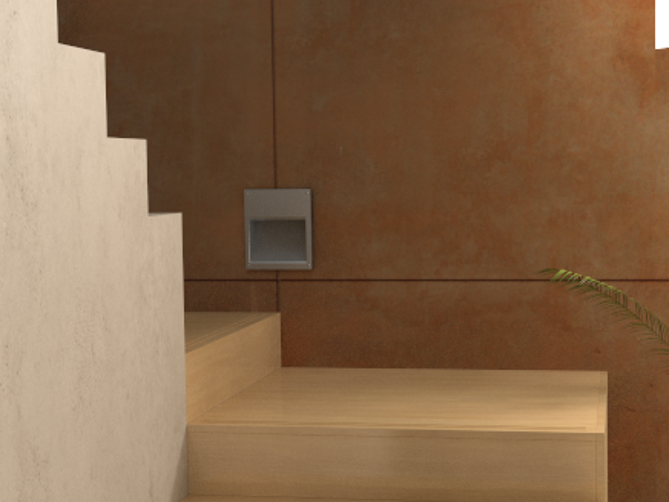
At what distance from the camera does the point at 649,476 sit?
13.9 ft

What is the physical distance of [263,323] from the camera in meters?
4.23

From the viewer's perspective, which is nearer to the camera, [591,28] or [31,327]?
[31,327]

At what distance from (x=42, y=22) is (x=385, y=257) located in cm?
194

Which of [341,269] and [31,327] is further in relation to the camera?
[341,269]

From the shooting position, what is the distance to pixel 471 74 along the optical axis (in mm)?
4270

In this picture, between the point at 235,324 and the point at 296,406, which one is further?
the point at 235,324

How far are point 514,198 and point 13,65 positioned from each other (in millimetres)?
2123

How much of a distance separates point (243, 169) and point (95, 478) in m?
1.74

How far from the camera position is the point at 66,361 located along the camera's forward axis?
8.96 feet

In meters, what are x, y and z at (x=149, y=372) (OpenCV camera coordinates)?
(-0.43, 0.28, 3.21)

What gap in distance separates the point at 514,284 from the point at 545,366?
0.90 feet

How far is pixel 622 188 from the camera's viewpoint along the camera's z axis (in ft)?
13.8

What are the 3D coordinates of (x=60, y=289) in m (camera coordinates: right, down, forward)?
(-0.54, 0.08, 2.70)

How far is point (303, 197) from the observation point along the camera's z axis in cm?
439

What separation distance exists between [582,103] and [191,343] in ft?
4.76

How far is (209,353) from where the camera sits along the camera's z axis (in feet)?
12.1

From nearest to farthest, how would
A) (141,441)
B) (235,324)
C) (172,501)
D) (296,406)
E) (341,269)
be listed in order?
(141,441), (172,501), (296,406), (235,324), (341,269)

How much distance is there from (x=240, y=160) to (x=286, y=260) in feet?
1.18

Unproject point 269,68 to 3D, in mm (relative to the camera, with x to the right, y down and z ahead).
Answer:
(-210, -590, 4401)

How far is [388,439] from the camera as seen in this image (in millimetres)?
3375

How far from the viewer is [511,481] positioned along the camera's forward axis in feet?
10.9

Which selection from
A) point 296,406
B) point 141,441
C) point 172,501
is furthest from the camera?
point 296,406
